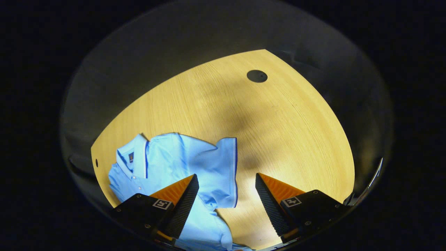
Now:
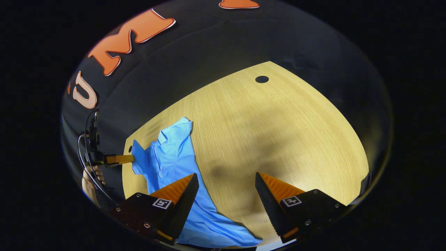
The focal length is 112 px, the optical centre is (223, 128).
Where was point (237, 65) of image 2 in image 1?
[220, 50]
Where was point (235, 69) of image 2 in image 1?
[215, 55]
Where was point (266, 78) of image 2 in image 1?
[263, 76]
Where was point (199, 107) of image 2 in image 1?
[158, 117]
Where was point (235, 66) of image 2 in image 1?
[217, 51]
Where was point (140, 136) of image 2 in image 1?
[102, 149]
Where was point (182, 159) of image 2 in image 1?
hidden
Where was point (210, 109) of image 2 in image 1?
[174, 123]
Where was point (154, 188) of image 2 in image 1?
hidden
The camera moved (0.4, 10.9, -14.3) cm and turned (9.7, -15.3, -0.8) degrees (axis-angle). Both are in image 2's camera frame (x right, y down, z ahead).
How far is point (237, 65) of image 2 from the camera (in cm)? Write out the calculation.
Match in image 1: (220, 50)
Lens distortion: too large to triangulate
Depth ≈ 44.4 cm
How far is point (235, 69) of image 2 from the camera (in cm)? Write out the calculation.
Match in image 1: (215, 55)
Lens distortion: too large to triangulate
Depth ≈ 46.5 cm
